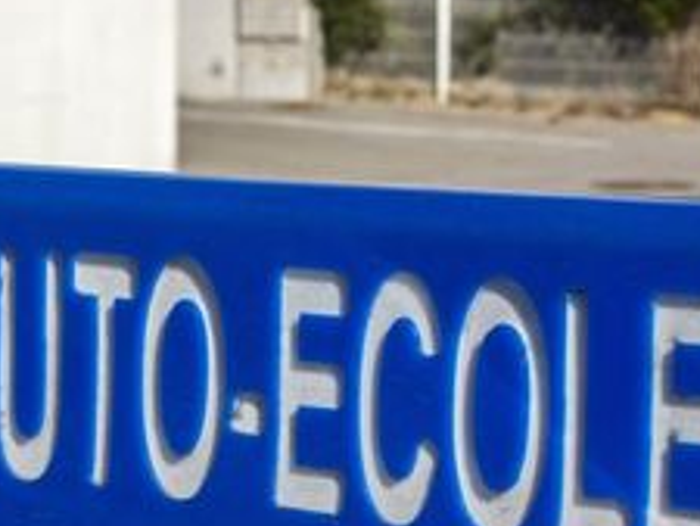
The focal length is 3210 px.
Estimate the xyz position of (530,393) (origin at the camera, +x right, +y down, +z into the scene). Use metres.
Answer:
(0.11, 0.08, 1.99)

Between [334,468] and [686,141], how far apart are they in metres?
22.0

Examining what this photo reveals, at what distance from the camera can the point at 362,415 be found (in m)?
2.05

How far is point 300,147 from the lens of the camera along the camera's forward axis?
76.2 feet

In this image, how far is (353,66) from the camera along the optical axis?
27660 millimetres

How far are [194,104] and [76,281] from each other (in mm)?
25042

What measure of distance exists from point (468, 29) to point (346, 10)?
42.3 inches

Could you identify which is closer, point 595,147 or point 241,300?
point 241,300

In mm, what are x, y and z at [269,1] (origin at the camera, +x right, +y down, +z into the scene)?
(-683, -2205, 27169)

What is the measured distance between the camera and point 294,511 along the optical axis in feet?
6.91

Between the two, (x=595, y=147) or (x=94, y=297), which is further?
(x=595, y=147)

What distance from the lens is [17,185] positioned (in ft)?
7.15

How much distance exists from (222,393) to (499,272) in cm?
22

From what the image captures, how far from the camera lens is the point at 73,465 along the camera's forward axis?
2202 millimetres

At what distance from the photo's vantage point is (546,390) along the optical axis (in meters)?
1.98

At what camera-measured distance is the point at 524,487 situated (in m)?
2.00

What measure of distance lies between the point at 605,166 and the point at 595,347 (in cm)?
2018

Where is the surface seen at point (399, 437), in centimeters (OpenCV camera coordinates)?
(3, 11, 204)

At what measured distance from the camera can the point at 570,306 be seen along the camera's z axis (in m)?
1.97

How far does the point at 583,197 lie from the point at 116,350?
0.34m
